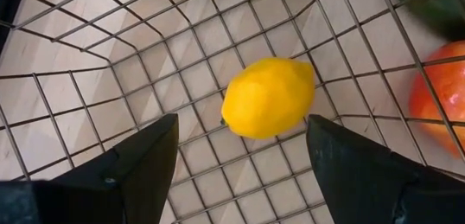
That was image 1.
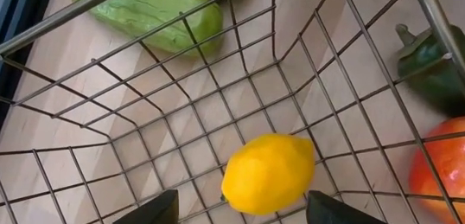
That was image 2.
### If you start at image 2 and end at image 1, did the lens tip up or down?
down

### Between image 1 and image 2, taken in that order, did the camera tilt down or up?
up

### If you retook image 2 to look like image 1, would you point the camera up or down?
down

